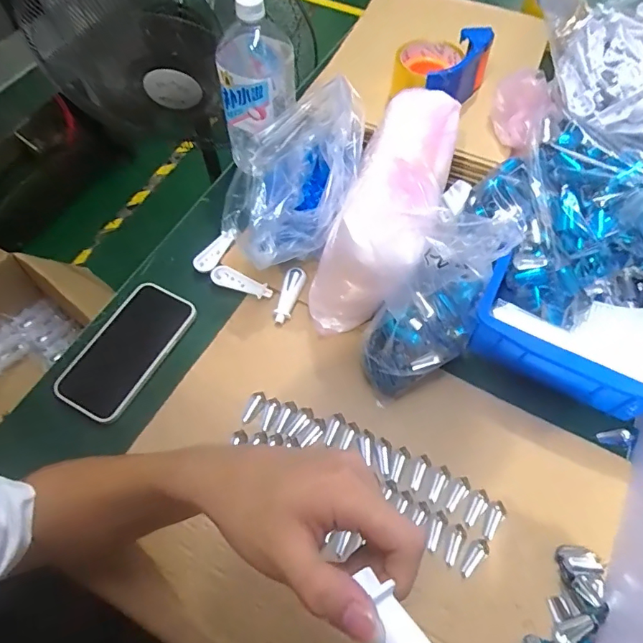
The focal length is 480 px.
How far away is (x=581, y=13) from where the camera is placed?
564 millimetres

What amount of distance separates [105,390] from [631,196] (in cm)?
57.8

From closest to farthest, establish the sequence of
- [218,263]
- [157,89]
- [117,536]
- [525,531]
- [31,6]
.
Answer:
[117,536]
[525,531]
[218,263]
[157,89]
[31,6]

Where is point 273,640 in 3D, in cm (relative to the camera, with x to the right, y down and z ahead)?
(-4.3, 28.6, 42.6)

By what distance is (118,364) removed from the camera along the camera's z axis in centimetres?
52.0

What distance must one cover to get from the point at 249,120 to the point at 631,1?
1.620 feet

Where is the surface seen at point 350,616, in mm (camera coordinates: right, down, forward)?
(12, 122, 197)

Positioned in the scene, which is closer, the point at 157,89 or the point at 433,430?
the point at 433,430

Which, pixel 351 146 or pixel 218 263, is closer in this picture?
pixel 351 146

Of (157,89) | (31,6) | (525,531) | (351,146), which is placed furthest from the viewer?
(31,6)

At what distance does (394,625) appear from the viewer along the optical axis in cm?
20.1

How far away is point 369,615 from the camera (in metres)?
0.198

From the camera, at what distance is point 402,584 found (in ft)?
0.727

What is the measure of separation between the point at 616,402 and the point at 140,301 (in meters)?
0.538

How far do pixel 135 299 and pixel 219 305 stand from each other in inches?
3.89

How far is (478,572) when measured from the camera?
0.447m

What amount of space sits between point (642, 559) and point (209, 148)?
3.533 ft

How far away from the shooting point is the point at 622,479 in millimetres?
482

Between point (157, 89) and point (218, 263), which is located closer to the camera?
point (218, 263)

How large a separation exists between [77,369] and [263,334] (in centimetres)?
20.9

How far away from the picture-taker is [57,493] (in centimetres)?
37.0

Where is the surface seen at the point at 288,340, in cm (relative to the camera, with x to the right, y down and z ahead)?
(-3.8, 2.2, 55.6)

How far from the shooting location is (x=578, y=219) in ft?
1.645
